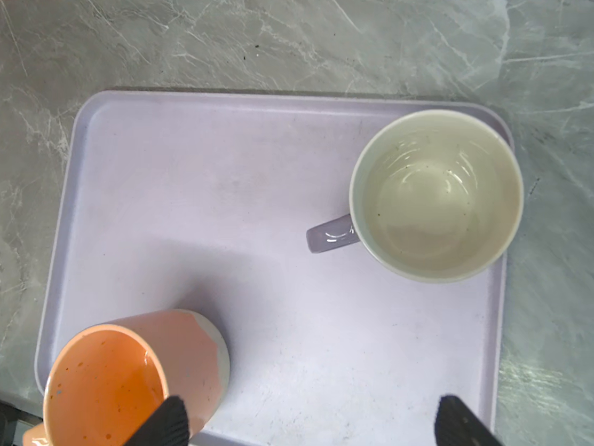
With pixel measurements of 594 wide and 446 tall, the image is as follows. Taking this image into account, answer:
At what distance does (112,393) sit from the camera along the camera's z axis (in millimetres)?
272

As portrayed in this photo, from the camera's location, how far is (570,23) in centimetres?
25.1

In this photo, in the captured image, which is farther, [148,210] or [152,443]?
[148,210]

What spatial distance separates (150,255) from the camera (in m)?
0.329

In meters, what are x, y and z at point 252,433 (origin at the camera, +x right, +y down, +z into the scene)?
(-0.035, 0.156, 0.293)

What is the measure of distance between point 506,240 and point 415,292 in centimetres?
10.2

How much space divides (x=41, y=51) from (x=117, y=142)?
0.475 feet

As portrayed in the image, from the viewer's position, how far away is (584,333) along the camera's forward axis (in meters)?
0.238

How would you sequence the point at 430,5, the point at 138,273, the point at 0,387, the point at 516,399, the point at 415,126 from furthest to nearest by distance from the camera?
the point at 0,387, the point at 138,273, the point at 430,5, the point at 516,399, the point at 415,126

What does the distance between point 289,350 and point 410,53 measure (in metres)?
0.242

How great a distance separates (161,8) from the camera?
0.348 m

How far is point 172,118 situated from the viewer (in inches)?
13.06

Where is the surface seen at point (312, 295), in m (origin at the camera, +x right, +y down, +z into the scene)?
(0.013, 0.053, 0.287)

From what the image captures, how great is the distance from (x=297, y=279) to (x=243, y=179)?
0.092m

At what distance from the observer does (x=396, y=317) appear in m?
0.269

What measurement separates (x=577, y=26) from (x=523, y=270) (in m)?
0.171

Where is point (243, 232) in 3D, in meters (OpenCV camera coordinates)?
(-0.045, 0.007, 0.306)

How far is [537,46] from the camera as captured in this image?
257 millimetres

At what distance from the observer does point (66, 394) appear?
243 millimetres

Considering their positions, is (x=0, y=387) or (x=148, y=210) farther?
(x=0, y=387)

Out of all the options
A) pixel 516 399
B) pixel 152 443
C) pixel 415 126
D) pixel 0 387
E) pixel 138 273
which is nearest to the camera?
pixel 152 443

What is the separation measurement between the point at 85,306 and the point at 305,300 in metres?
0.209

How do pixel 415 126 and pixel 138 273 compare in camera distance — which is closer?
pixel 415 126
